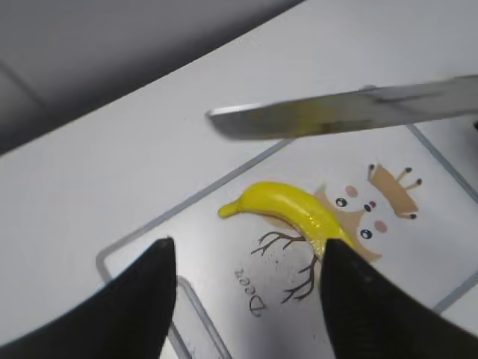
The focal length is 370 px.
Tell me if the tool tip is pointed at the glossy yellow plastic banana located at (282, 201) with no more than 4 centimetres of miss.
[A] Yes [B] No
B
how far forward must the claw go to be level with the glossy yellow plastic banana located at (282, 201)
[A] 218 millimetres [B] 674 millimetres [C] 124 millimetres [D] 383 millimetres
A
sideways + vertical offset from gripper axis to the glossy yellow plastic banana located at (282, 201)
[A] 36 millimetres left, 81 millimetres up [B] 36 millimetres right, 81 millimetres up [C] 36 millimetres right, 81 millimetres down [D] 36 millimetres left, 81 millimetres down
C
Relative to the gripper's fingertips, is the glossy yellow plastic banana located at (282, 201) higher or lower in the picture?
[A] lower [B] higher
B
